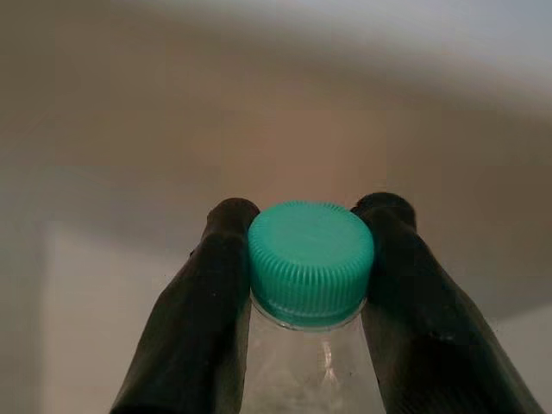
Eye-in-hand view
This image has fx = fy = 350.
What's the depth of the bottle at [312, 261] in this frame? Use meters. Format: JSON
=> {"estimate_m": 0.073}
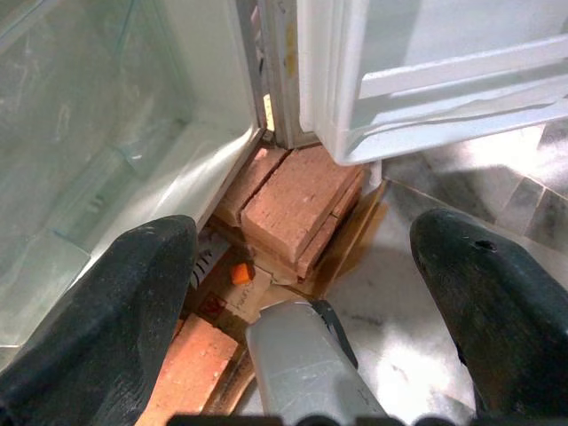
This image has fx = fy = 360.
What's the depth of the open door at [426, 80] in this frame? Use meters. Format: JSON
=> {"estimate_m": 0.319}
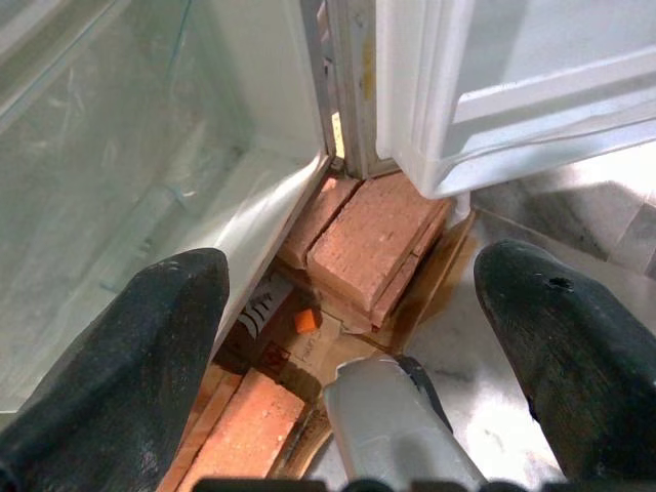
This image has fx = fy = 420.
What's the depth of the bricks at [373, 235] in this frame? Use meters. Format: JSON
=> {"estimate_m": 0.513}
